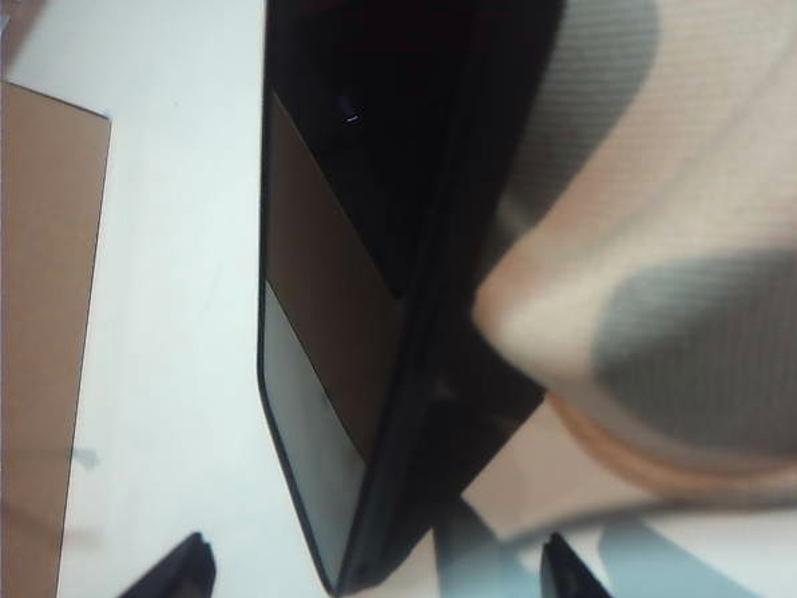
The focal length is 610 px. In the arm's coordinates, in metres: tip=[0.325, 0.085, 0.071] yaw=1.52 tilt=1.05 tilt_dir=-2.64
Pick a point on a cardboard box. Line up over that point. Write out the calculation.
Cardboard box: pixel (55, 141)
Where the gripper would land: (546, 544)
Error right in the picture ≈ -0.328 m
Error up in the picture ≈ 0.216 m
Picture right, in the arm's axes = (cos(yaw), sin(yaw)) = (cos(1.52), sin(1.52)) = (0.051, 0.999)
Picture up, in the arm's axes = (-sin(yaw), cos(yaw)) = (-0.999, 0.051)
Move = error right × picture right + error up × picture up = -0.328 × (0.051, 0.999) + 0.216 × (-0.999, 0.051) = (-0.233, -0.317) m
New position = tip + move = (0.325, 0.085) + (-0.233, -0.317) = (0.092, -0.232) m
Distance to move = √((-0.233)² + (-0.317)²) = 0.393 m
Lined up before the move (within 0.02 m)? 0.393 ≥ 0.02, so no
